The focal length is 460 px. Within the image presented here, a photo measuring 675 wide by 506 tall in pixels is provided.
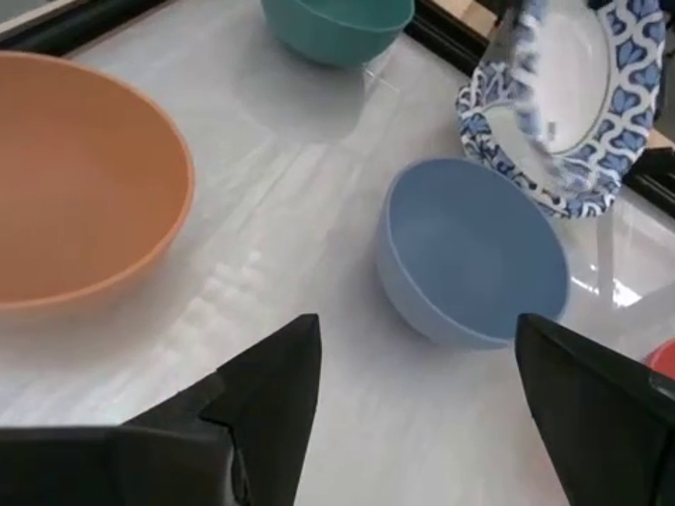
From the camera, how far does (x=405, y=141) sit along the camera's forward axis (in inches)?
18.11

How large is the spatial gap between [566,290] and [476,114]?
16.8cm

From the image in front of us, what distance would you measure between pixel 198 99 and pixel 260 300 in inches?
7.33

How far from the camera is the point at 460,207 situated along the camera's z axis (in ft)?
1.191

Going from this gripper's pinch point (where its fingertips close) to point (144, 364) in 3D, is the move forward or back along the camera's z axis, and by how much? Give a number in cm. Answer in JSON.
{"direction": "forward", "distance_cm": 16.1}

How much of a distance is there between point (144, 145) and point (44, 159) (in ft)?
0.196

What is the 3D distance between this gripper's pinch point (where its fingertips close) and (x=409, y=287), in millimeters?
167

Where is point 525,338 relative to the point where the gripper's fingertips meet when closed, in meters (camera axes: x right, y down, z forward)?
(0.022, -0.001, -0.010)

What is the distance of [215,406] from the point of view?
65mm

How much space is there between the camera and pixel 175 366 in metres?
0.273

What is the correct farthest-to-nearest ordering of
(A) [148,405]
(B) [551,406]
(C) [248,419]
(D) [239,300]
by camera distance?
(D) [239,300], (A) [148,405], (B) [551,406], (C) [248,419]

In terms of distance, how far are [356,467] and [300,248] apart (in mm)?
158

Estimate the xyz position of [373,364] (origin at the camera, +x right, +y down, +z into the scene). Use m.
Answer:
(0.026, 0.078, 0.317)

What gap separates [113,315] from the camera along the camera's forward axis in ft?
0.910

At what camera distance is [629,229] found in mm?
533

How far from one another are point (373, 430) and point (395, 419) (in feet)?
0.062

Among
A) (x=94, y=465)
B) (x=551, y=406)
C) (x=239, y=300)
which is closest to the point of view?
(x=94, y=465)

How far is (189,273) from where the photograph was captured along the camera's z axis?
0.307 metres

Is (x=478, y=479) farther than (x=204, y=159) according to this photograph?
No

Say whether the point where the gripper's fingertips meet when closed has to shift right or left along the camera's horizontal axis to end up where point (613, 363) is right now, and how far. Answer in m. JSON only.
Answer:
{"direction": "right", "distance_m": 0.027}

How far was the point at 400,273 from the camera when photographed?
276 mm

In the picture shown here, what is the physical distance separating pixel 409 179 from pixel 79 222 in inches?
8.46

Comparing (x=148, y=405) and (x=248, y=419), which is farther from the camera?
(x=148, y=405)

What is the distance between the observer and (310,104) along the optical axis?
0.435 metres

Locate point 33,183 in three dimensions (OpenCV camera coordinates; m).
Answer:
(-0.178, -0.041, 0.282)

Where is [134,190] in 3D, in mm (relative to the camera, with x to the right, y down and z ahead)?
(-123, -38, 288)

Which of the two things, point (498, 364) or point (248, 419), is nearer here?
point (248, 419)
